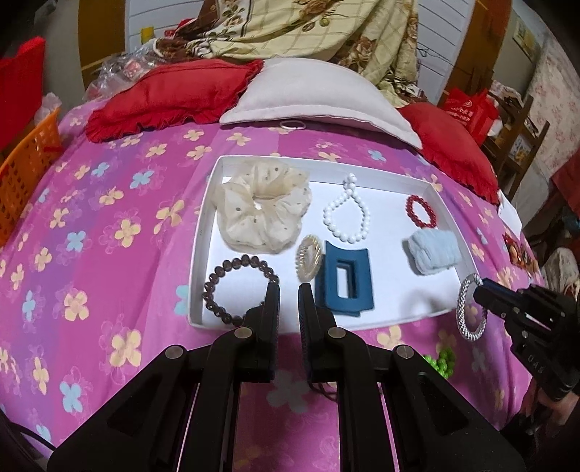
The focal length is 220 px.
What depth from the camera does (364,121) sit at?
14.67 inches

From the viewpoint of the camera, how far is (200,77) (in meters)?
0.351

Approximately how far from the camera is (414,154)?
43.0 centimetres

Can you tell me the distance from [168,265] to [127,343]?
90 millimetres

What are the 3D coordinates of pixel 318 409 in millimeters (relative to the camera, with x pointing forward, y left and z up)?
(146, -26, -143)

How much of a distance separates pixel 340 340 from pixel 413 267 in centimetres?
21.9

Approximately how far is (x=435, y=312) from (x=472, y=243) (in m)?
0.192

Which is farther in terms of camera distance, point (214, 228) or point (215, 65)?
point (215, 65)

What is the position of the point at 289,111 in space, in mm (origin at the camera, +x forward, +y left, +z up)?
(362, -5, 229)

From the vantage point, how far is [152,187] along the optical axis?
25.8cm

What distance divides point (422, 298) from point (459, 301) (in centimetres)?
9.6

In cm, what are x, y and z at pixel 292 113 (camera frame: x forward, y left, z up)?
(36.3, -1.1, 22.6)

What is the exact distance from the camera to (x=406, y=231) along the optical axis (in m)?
0.278

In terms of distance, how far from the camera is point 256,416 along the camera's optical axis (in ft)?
0.446

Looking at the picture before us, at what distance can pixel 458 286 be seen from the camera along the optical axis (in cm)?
23.8

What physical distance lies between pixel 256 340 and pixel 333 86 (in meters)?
0.453

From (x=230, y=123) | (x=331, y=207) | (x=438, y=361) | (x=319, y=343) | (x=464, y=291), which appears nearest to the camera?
(x=319, y=343)

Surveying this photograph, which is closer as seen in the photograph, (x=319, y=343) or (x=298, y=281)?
(x=319, y=343)

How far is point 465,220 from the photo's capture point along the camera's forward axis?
323 mm

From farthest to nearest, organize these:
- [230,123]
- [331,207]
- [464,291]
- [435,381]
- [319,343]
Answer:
[230,123], [331,207], [464,291], [319,343], [435,381]

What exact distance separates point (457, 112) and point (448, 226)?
3.744 ft

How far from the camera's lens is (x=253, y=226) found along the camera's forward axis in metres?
0.211

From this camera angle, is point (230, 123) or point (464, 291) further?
point (230, 123)
